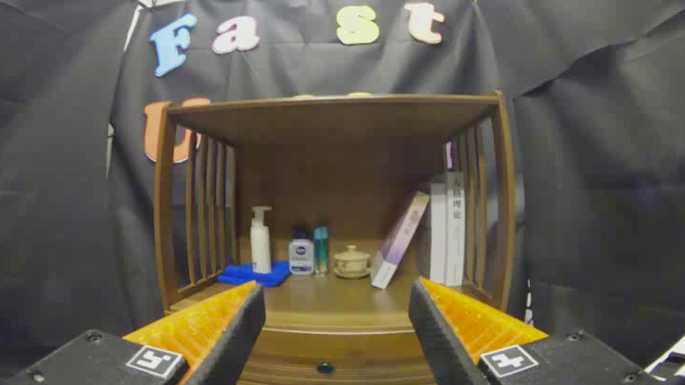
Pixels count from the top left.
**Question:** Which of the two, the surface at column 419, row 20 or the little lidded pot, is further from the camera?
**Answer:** The surface at column 419, row 20

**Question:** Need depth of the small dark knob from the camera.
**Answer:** About 407 mm

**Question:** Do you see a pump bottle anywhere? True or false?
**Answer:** True

